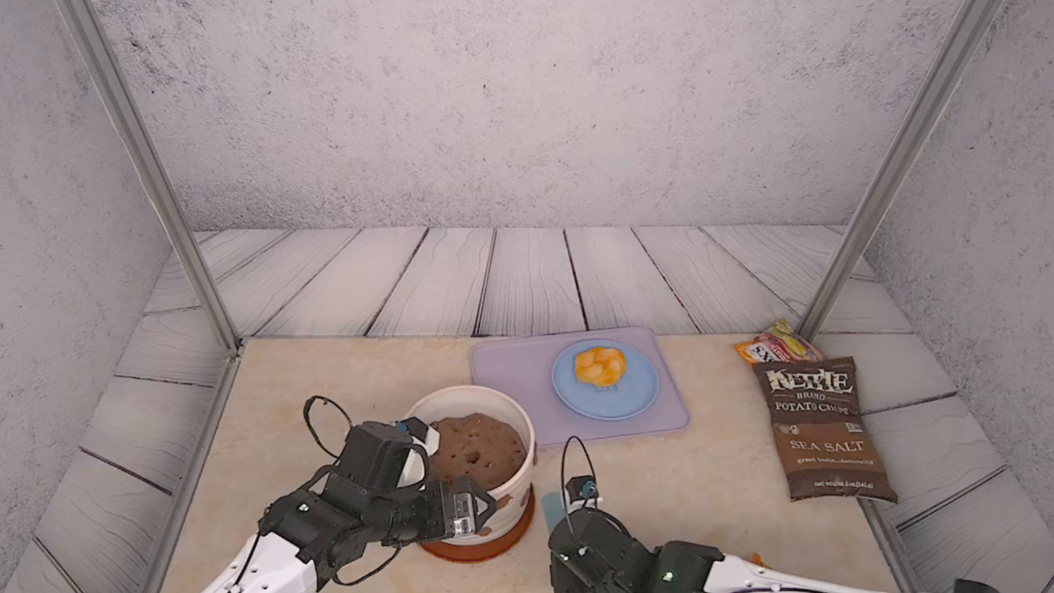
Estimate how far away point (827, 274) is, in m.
1.14
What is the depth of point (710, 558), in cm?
57.3
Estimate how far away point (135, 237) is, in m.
0.96
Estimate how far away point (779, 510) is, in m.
0.99
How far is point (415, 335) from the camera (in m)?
1.27
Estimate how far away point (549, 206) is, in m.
1.05
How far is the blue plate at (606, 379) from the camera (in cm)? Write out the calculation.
Edge pixels: (553, 379), (660, 379)
Real size ~ 19.9 cm
Size in the image = 660 - 553 = 107 px
Focal length ~ 610 px
Depth = focal length * real size / size in the image = 610 * 19.9 / 107 = 113.4 cm
